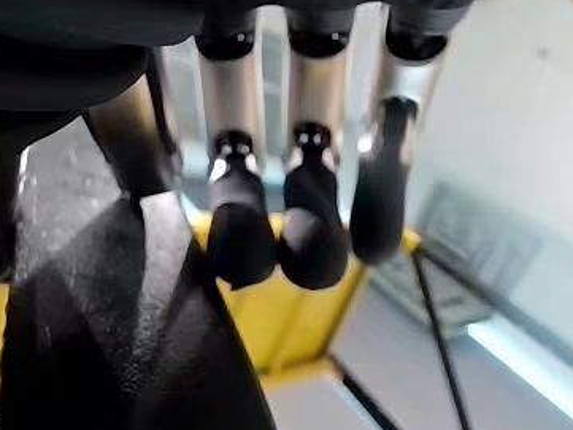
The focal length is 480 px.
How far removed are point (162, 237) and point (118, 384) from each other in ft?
0.145

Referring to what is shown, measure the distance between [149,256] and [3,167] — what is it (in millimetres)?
39

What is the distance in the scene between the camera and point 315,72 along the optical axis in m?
0.122

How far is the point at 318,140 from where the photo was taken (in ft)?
0.451

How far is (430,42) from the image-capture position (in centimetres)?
10.6

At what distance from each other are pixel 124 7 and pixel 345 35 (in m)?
0.075

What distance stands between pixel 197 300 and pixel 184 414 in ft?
0.105

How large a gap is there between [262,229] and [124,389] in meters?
0.064

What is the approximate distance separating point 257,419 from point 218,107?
0.078 metres

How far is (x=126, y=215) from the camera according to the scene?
0.123m

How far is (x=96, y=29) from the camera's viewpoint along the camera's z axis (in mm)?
54

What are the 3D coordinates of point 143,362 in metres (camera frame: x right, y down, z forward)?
(-0.027, 0.028, 0.091)

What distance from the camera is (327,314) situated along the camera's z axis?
1084 mm

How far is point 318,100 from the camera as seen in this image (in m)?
0.128

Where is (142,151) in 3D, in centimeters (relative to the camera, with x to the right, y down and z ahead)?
(-3.5, -1.5, 11.4)

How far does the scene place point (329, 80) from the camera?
0.124 metres

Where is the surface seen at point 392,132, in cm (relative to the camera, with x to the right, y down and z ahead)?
(2.7, -2.1, 12.6)

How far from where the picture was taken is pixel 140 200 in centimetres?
12.7
